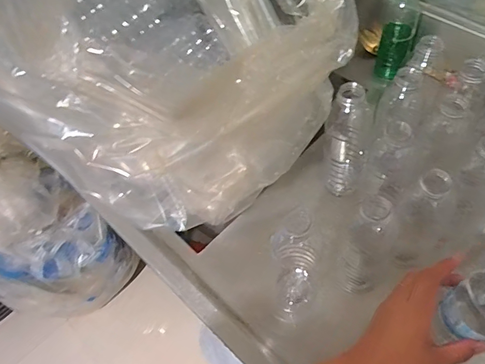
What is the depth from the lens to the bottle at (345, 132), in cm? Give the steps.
Opposite edges: (356, 82), (334, 195)
Actual span parallel to the image plane ≈ 15.8 cm
Apparent span = √((356 − 334)² + (195 − 82)²) = 115 px
Focal length ≈ 390 px
Distance = focal length × actual span / apparent span = 390 × 15.8 / 115 = 53.6 cm
